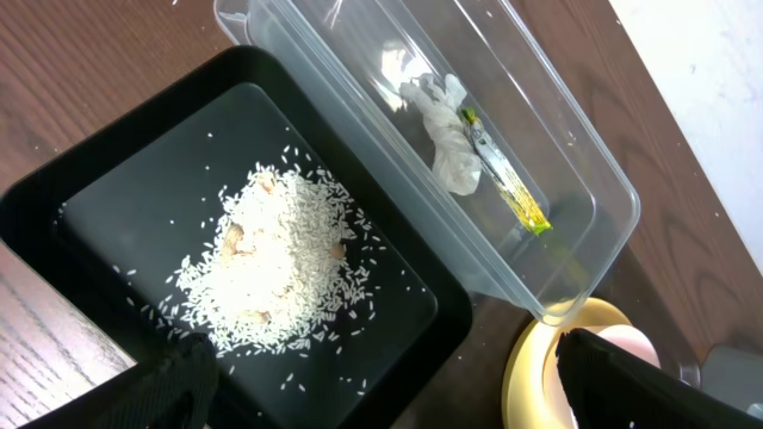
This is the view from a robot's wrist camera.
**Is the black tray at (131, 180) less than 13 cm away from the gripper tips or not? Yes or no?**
No

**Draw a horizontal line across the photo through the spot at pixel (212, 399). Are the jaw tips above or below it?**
Above

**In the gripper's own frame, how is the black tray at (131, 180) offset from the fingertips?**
Left by 17.1 cm, down by 2.1 cm, forward by 17.2 cm

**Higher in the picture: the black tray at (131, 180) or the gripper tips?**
The black tray at (131, 180)

